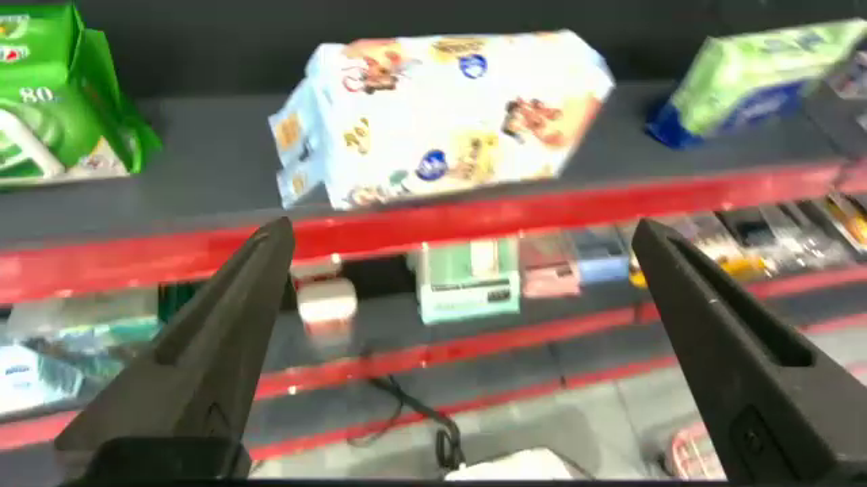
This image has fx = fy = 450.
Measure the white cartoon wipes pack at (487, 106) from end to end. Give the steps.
Physical span ≈ 25.1 cm
Endpoints: (272, 135), (611, 91)
Span in the image = √((611 - 272)² + (135 - 91)²) = 342 px
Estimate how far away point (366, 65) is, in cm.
27.9
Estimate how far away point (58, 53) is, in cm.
25.6
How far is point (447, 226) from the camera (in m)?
0.377
